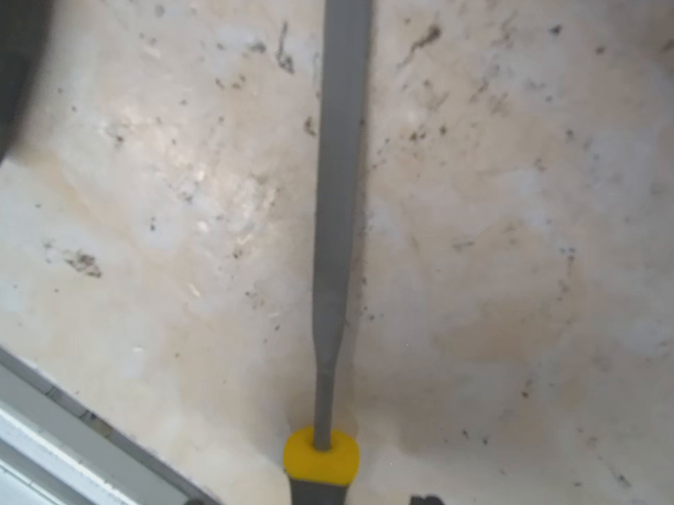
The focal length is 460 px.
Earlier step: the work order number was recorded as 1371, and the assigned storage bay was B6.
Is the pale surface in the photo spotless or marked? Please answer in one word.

Marked

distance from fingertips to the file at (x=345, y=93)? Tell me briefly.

approx 0.075 m

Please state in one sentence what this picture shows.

The picture shows a long, flat grey metal tool, resembling a file, with a yellow and dark handle on a pale, mottled surface.

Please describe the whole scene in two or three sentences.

A long grey metal tool with a yellow and dark handle lies on a beige surface scattered with dark specks. A pale grey, rail-like frame crosses the lower left corner, and a blurry dark shape appears at the upper left. Small dark tips are also visible along the bottom edge.

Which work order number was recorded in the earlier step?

Work order number 1371

